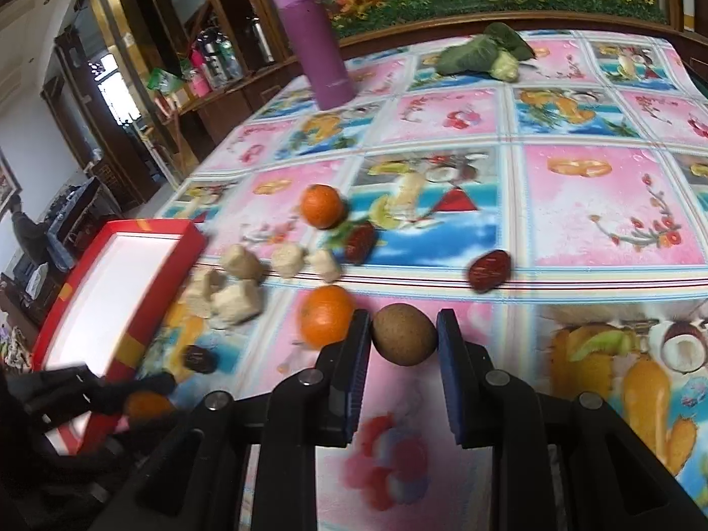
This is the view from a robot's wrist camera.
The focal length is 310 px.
Input: If this photo were cut into a left photo and a right photo, which one, left or right, would the wrinkled dark red date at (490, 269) mostly be missing from?
Output: Left
Input: If you stood in front of the camera facing into its lens, which hand would be on the side of the wrinkled dark red date: right or left?
Output: Left
